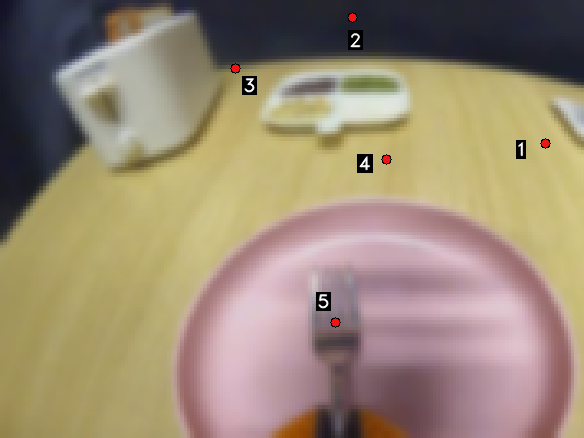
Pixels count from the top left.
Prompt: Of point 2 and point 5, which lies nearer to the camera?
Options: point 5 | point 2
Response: point 5

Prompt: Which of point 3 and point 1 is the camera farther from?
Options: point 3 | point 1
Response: point 3

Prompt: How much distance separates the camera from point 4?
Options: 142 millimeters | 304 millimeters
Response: 304 millimeters

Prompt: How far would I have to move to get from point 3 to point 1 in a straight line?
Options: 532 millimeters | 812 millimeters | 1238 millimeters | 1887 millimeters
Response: 532 millimeters

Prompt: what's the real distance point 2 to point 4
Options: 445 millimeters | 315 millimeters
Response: 445 millimeters

